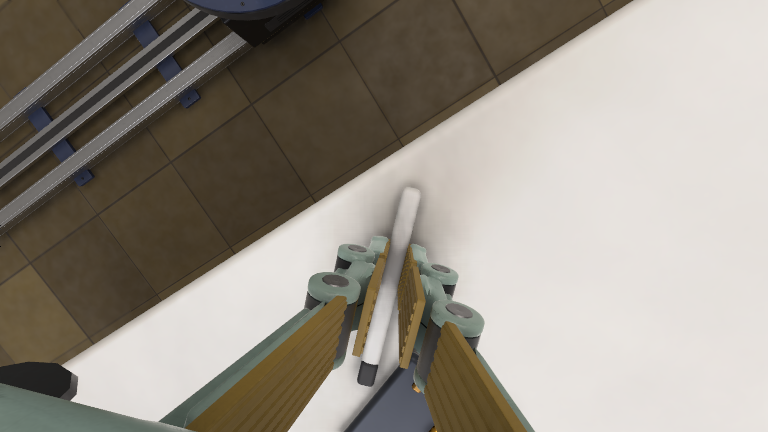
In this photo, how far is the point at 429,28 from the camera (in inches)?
33.62

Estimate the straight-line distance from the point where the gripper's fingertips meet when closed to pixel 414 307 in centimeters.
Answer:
7.0

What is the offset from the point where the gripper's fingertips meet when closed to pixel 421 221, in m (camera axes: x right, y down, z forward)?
(0.020, -0.033, 0.018)

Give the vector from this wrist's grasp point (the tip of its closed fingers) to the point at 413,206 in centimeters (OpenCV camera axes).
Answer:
(1.4, -4.3, 0.6)

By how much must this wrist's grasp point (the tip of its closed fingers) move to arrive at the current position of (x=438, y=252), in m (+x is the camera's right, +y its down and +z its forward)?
(0.033, -0.011, 0.021)

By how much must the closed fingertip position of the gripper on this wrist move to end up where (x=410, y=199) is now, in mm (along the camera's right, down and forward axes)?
(11, -48, 6)

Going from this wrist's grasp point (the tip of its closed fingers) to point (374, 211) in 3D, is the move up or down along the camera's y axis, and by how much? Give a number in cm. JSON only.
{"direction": "up", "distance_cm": 4.0}

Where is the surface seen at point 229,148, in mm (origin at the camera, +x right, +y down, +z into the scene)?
(-475, -208, 943)

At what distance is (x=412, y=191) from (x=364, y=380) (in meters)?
0.142

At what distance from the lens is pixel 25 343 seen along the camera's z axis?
1.101 metres

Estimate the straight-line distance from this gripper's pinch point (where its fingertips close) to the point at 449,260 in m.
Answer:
0.046

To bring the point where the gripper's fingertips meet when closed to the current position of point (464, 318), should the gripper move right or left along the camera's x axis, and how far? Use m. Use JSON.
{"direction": "right", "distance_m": 0.024}

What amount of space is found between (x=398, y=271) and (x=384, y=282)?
13 millimetres

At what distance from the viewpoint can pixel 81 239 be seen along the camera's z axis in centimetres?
102.2

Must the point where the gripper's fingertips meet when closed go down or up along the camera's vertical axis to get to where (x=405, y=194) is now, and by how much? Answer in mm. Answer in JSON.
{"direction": "up", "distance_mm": 51}

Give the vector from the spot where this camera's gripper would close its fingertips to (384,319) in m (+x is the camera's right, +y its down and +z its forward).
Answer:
(-0.006, 0.037, 0.020)

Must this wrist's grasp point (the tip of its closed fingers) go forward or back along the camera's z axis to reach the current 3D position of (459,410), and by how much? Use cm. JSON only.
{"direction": "back", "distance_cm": 10.7}

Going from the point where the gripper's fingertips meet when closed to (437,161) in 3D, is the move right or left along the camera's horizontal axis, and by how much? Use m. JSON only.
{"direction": "right", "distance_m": 0.030}

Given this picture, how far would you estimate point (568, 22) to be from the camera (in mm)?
830
